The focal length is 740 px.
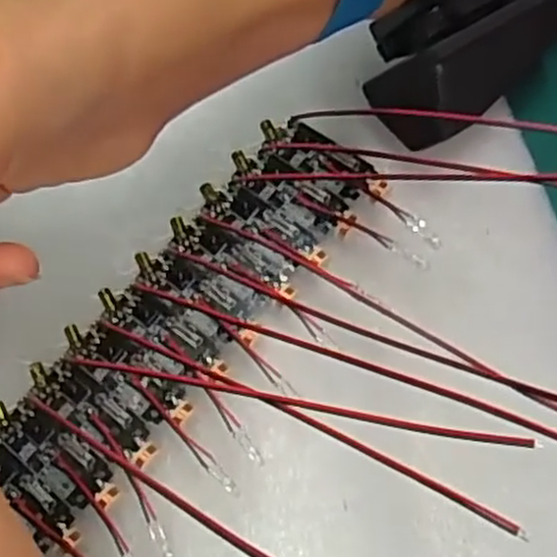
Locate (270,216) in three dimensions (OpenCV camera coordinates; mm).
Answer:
(-3, -20, 241)

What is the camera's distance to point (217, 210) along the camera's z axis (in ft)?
0.79

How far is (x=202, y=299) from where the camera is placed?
0.23 m

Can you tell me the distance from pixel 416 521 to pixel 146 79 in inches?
5.48

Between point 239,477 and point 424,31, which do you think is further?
point 424,31

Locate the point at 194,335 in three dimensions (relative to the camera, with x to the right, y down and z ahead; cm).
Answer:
(-2.5, 1.7, 22.2)

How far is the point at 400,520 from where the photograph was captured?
0.21 metres

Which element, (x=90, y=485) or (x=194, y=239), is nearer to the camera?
(x=90, y=485)

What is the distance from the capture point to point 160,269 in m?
0.23

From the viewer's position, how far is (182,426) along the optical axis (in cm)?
20.8

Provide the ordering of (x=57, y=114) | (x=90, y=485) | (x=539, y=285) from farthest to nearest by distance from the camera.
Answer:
(x=539, y=285)
(x=90, y=485)
(x=57, y=114)

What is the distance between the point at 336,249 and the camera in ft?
0.79

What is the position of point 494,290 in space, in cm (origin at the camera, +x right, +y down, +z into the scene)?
(6.5, 0.4, 24.3)

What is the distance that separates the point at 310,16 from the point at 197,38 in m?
0.04

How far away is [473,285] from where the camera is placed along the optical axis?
9.54 inches

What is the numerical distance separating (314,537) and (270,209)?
10.0 cm

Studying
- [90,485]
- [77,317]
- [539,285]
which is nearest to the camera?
[90,485]

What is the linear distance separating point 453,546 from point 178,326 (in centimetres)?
9.8

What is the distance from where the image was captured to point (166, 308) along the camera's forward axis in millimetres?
225

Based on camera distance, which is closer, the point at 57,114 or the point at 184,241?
the point at 57,114

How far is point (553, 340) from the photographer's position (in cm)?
23.8

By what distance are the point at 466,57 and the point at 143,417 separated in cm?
14.1
